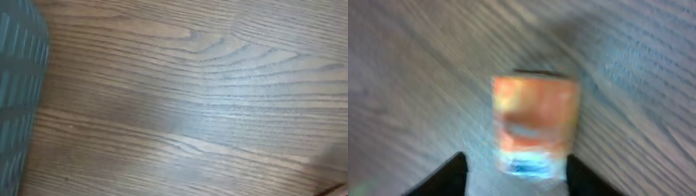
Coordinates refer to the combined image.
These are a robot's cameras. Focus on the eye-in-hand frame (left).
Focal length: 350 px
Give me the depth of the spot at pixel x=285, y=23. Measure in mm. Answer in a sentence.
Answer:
Looking through the camera, the spot at pixel x=285, y=23 is about 415 millimeters away.
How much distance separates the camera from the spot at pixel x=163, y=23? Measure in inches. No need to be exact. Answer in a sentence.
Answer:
The camera is separated from the spot at pixel x=163, y=23 by 16 inches.
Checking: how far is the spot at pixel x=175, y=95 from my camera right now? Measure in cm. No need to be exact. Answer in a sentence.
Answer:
From the viewpoint of this photo, the spot at pixel x=175, y=95 is 41 centimeters away.
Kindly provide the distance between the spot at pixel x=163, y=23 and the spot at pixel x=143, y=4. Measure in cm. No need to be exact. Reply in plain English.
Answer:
Straight-line distance, the spot at pixel x=163, y=23 to the spot at pixel x=143, y=4: 3 centimeters.
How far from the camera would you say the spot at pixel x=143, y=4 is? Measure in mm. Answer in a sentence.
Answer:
The estimated depth of the spot at pixel x=143, y=4 from the camera is 403 millimeters.
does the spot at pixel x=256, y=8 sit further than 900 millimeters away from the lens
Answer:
Nope.
